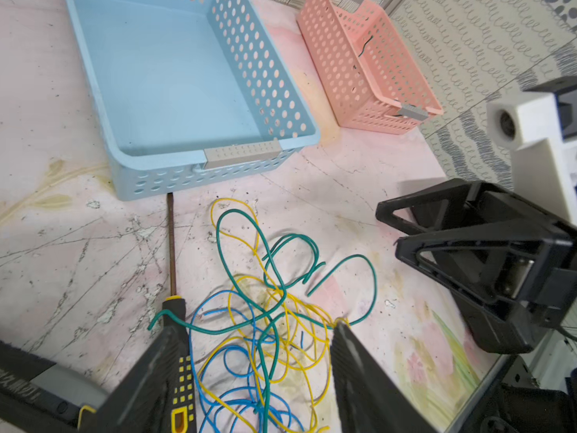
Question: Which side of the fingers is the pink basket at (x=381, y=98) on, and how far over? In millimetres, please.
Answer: Right by 193 millimetres

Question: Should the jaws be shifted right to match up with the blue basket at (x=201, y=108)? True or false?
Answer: False

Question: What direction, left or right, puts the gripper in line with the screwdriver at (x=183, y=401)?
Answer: Left

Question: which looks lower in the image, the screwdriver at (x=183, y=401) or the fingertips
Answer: The screwdriver at (x=183, y=401)

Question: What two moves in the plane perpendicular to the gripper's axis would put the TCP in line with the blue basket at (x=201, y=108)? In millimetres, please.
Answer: Left by 67 millimetres, then up by 25 millimetres

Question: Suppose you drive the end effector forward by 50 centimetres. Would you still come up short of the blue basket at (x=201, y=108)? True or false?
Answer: False

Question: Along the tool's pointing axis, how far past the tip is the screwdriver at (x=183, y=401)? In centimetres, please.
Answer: 4.0 centimetres

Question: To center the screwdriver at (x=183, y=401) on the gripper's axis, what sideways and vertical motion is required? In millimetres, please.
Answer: Left by 50 millimetres, then down by 116 millimetres

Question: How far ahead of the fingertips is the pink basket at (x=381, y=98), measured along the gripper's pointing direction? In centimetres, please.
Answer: 35.5 centimetres

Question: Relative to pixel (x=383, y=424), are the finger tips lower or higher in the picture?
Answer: Higher

